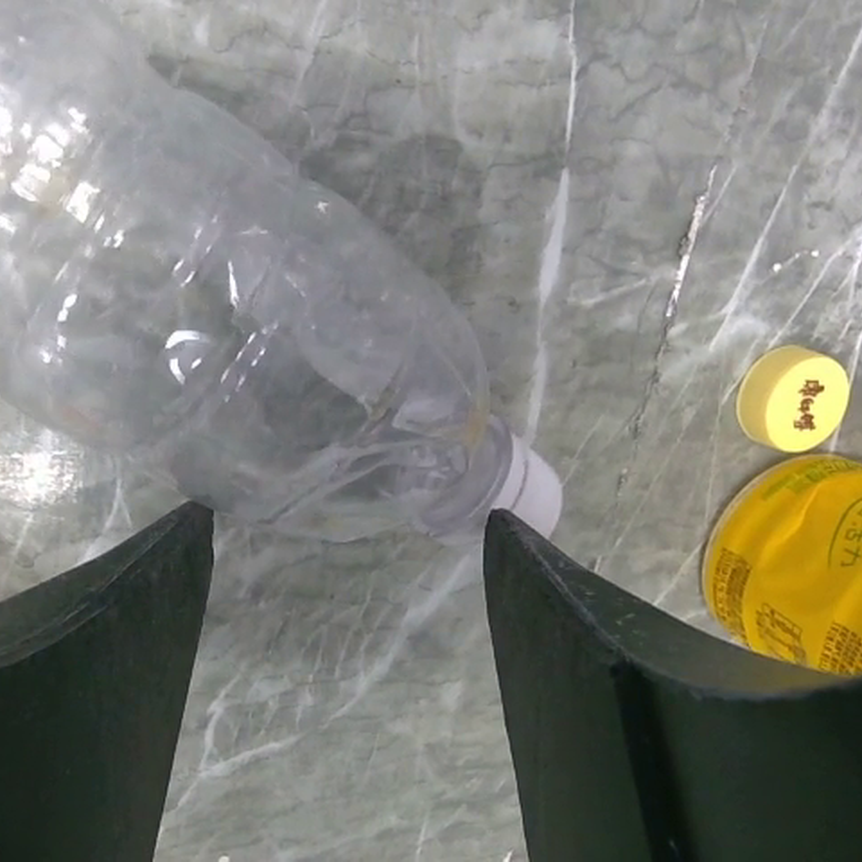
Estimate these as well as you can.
If every pixel's x is replaced by image width minus x, does the bottle @ x=38, y=214 then sit to the left or right of the cap @ x=796, y=390?
1) right
2) left
1) right
Going left to right through the image, is the bottle @ x=38, y=214 the first of the bottle @ x=38, y=214 and the cap @ x=796, y=390 you would count?
1) yes
2) no
1) yes
